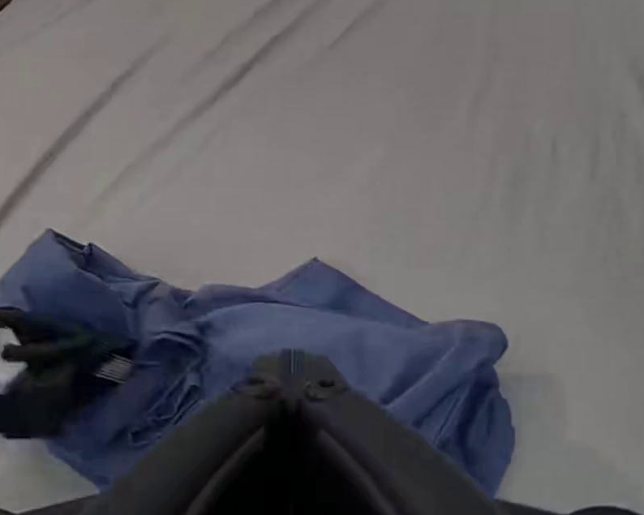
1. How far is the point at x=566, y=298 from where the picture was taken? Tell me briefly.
It's about 28.7cm away.
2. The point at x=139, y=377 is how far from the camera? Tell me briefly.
That's 27.9cm.
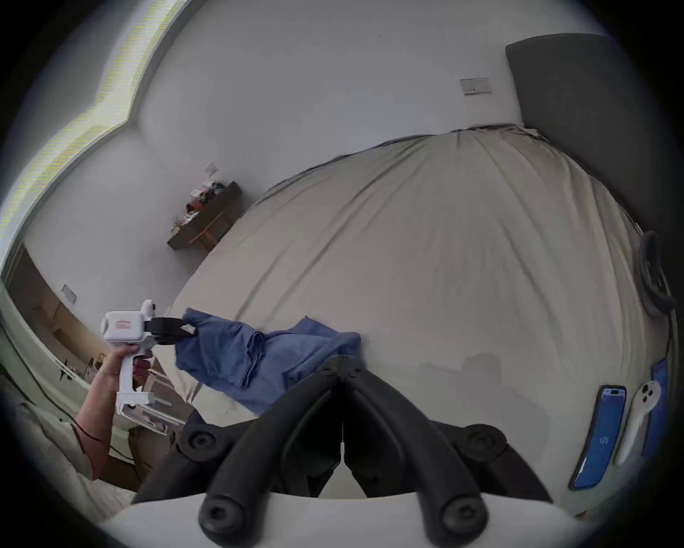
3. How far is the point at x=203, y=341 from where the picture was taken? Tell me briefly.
It's about 36.4cm away.
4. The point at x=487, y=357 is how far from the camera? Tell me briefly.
That's 21.7cm.
